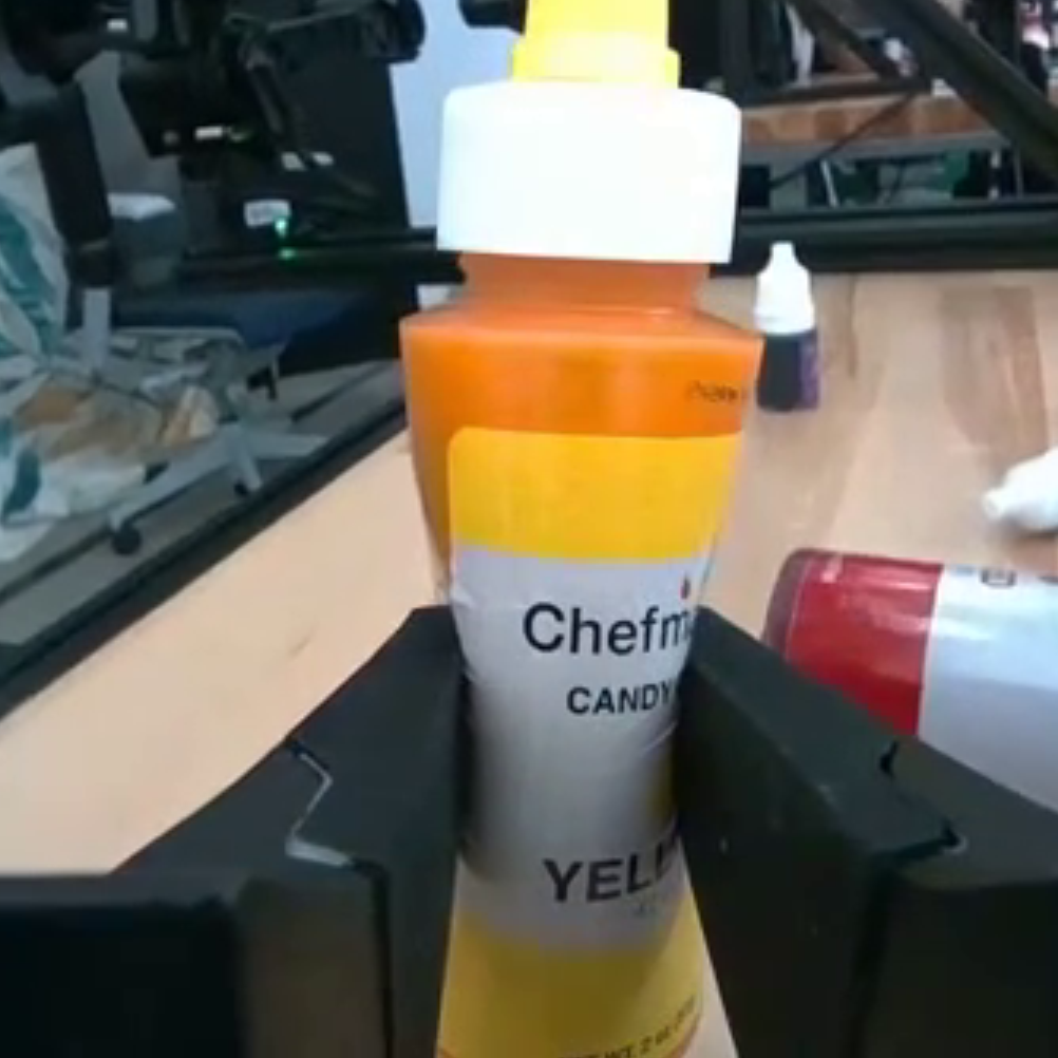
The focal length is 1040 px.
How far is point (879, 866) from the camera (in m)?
0.062
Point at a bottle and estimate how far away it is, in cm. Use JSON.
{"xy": [574, 378], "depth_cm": 8.4}
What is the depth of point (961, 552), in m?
0.219
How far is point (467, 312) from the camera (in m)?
0.090
